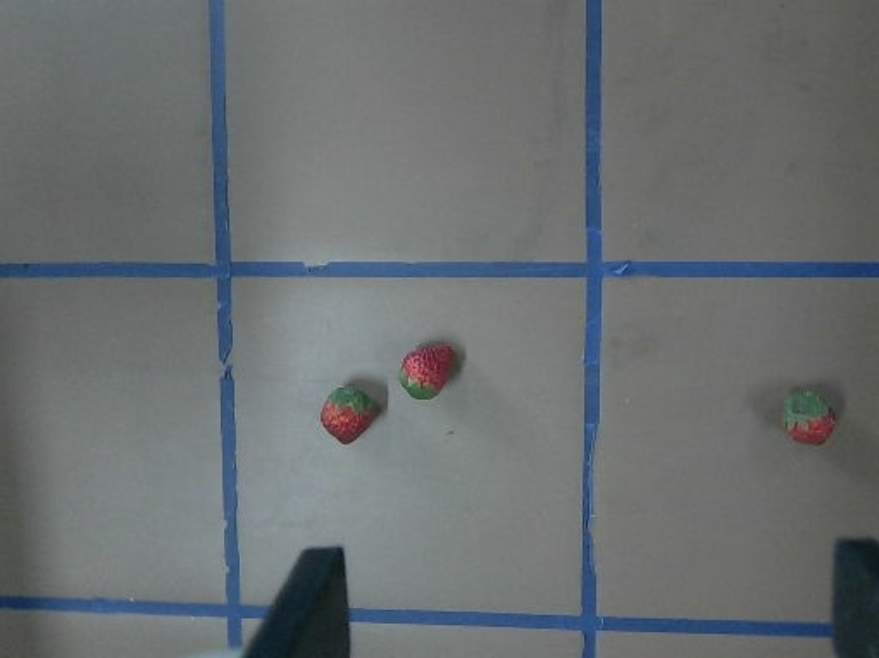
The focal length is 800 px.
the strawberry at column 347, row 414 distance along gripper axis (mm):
336
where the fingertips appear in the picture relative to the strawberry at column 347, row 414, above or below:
below
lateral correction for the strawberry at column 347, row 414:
left
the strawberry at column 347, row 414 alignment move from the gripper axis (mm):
127 left / 65 down
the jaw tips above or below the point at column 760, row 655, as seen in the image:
above
